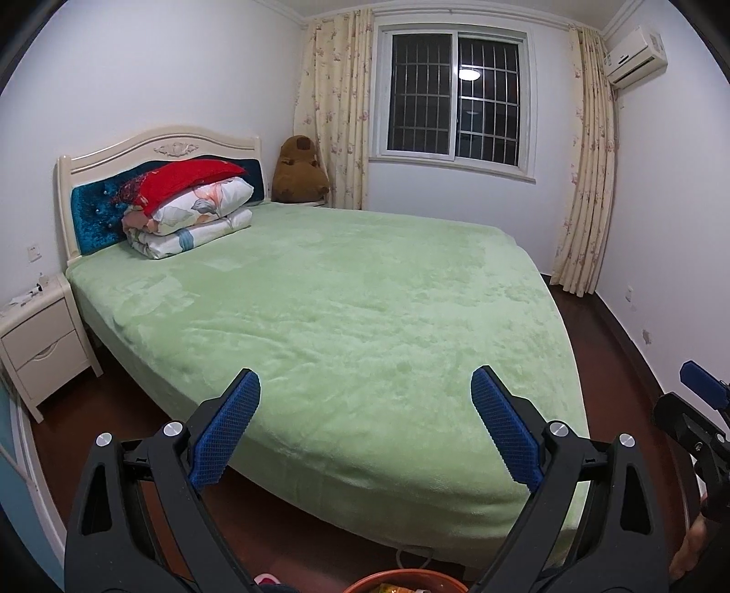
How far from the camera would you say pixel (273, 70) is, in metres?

1.92

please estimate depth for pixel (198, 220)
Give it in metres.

1.15

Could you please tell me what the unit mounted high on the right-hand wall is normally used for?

It is an air conditioner, normally used to cool or heat the room.

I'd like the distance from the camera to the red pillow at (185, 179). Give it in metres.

1.04

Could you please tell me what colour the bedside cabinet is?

The bedside cabinet is off-white.

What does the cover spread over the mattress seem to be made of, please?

Soft, plush fabric.

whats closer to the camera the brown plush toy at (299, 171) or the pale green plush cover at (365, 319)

pale green plush cover

